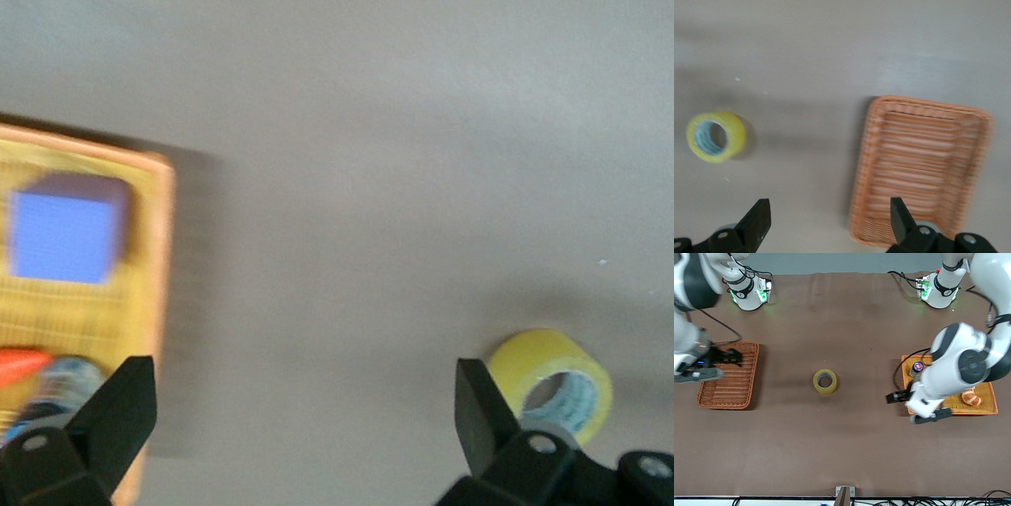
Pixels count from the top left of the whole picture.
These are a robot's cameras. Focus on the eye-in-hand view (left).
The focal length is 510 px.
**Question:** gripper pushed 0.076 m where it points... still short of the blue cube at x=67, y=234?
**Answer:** Yes

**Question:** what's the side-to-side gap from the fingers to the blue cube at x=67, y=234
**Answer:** Left 0.169 m

